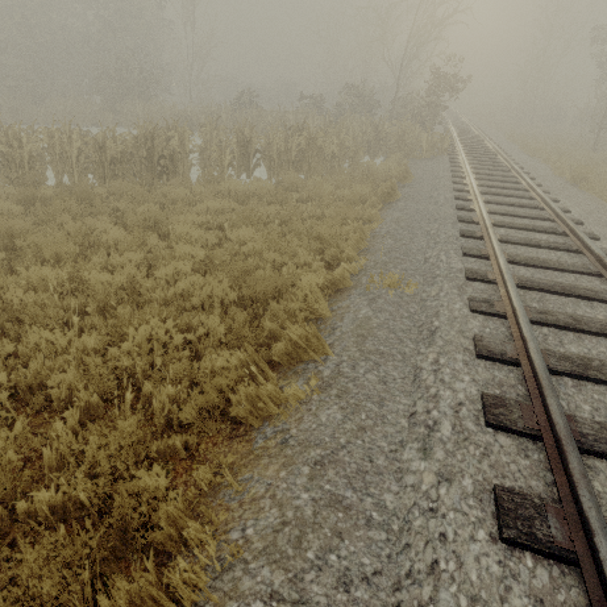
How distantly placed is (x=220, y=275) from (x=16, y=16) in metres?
28.4

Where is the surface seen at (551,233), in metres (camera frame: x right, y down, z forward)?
(4.79, -1.40, 8.67)

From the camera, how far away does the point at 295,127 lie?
14.7 meters

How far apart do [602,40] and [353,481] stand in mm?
32951

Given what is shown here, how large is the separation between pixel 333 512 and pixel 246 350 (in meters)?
2.37

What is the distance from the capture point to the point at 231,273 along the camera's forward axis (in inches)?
273

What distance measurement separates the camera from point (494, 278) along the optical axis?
249 inches

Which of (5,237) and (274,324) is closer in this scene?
(274,324)

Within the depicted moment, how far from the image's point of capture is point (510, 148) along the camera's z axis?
885 inches

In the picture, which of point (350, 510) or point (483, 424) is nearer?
point (350, 510)

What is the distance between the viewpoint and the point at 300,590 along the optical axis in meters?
2.55

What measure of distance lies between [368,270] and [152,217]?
4.67 meters

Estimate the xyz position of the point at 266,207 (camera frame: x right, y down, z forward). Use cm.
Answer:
(-88, -227, 971)

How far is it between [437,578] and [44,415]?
3756 mm

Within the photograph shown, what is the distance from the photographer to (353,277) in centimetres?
694

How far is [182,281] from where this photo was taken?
232 inches

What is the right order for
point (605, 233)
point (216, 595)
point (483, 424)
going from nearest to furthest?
point (216, 595) < point (483, 424) < point (605, 233)

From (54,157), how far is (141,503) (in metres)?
12.0

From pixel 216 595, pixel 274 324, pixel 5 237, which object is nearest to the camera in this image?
pixel 216 595

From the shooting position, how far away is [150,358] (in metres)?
4.59

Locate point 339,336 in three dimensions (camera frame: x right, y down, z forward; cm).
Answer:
(41, 38, 518)

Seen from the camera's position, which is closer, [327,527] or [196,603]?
[196,603]

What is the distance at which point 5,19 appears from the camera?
23590 mm
